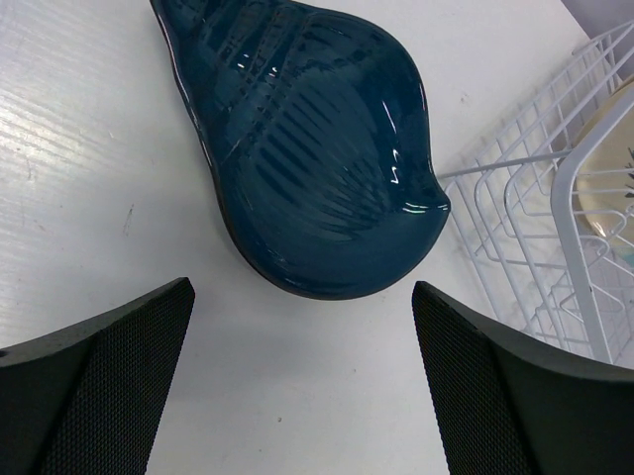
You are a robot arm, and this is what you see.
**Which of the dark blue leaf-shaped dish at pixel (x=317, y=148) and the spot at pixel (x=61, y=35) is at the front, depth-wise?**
The spot at pixel (x=61, y=35), I think.

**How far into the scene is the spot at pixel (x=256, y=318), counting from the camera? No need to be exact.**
It's roughly 9 inches from the lens.

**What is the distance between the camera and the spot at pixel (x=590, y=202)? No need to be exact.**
Around 14 inches.

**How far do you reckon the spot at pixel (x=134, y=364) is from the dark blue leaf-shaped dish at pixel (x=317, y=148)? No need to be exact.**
Approximately 6 inches.

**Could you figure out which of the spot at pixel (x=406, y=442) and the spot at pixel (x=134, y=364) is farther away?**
The spot at pixel (x=406, y=442), I'd say.

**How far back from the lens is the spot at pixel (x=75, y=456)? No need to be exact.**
Maybe 3 inches.

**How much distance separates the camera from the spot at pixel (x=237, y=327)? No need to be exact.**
I'd say 9 inches.

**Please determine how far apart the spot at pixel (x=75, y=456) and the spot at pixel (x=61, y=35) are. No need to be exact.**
That's roughly 7 inches.

